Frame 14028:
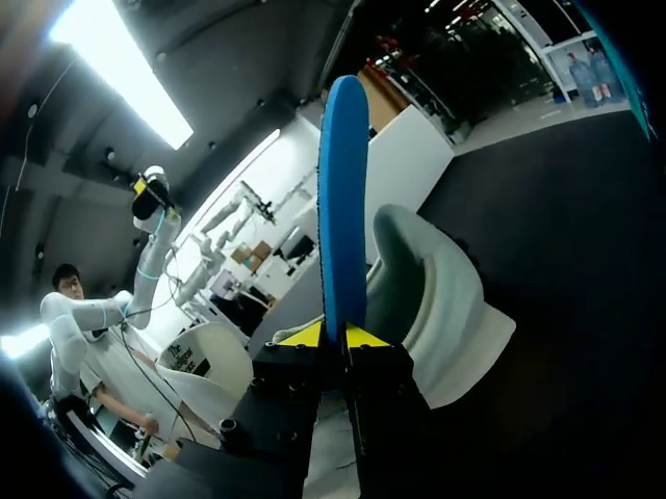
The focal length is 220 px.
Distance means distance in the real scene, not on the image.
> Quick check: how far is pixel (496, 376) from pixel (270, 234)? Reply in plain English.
~4.7m
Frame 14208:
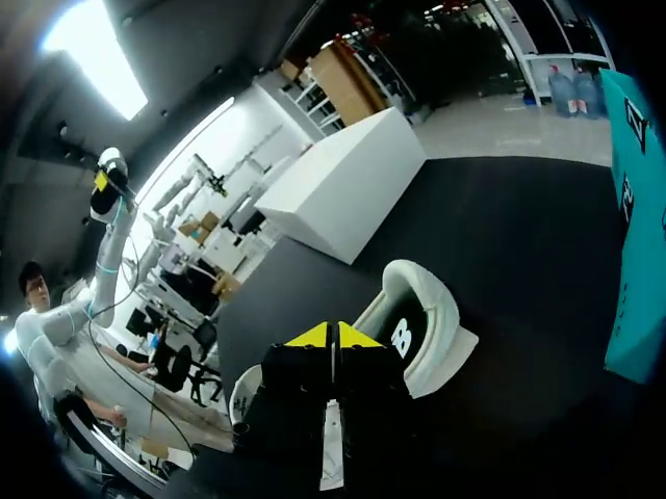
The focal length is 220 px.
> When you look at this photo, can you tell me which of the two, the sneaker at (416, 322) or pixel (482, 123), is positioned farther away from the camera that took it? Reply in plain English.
Pixel (482, 123).
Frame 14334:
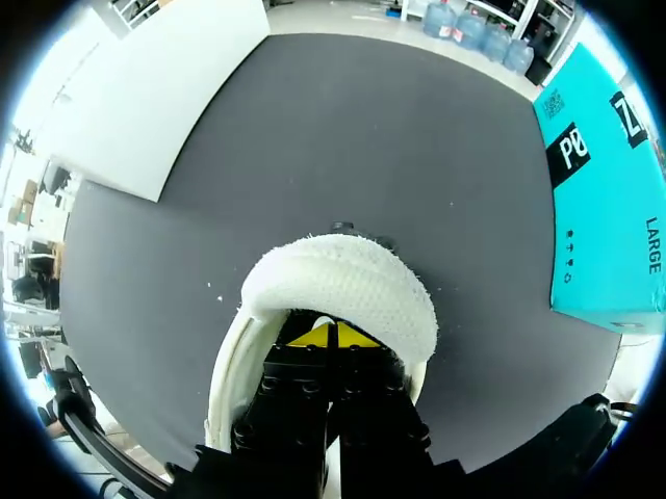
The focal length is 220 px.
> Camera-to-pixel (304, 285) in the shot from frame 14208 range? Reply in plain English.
Maybe 0.4m.
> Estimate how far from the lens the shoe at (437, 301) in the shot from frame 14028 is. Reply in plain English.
Around 0.1m.
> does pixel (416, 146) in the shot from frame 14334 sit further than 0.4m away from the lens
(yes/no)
no
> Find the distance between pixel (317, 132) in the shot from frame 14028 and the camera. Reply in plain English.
About 4.8m.
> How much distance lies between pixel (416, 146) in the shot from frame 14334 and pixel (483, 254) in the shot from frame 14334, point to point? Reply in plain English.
Around 0.1m.
